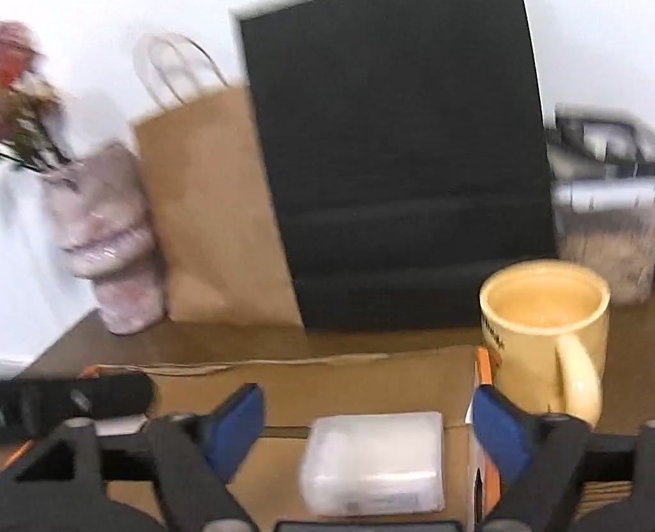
Q1. How far off is the spot at column 58, row 21 from whoever took this picture?
Options: 21.5 inches | 11.2 inches | 41.4 inches
A1. 21.5 inches

Q2. Could you figure out which of the spot at column 452, row 308 and the spot at column 646, row 338 is farther away?
Options: the spot at column 452, row 308 | the spot at column 646, row 338
A2. the spot at column 452, row 308

Q3. depth of the spot at column 510, row 188
Options: 22.1 inches | 14.4 inches | 33.8 inches | 51.6 inches
A3. 14.4 inches

Q4. The spot at column 391, row 80 closer than the spot at column 314, row 230?
Options: No | Yes
A4. Yes

Q5. What depth does the camera see the spot at column 280, row 110 at?
Options: 10.0 inches | 16.1 inches
A5. 16.1 inches

